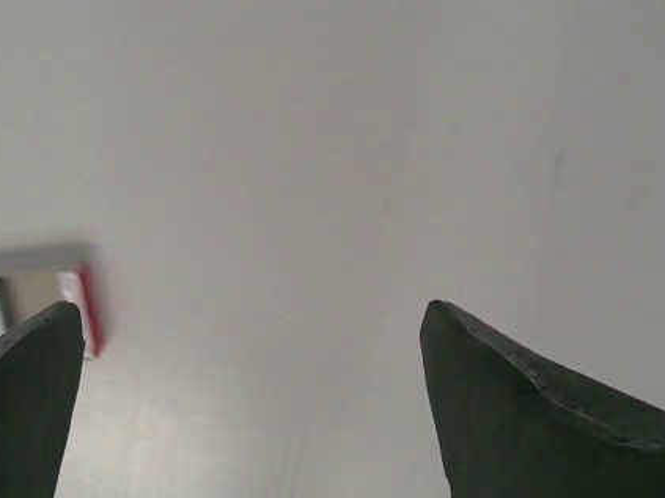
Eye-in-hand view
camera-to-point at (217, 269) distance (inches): 10.2
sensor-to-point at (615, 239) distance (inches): 10.6
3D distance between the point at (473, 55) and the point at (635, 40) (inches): 2.2
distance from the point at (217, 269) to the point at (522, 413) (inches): 7.0
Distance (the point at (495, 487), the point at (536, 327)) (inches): 7.1
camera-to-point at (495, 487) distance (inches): 4.2
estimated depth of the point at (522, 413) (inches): 3.8
